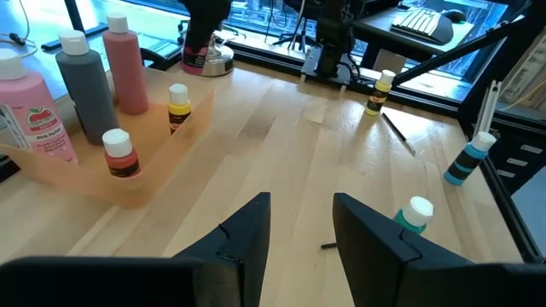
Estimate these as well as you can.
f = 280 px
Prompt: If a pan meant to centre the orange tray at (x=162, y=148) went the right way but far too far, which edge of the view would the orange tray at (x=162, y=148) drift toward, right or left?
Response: right

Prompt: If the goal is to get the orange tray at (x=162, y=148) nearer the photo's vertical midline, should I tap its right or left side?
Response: left

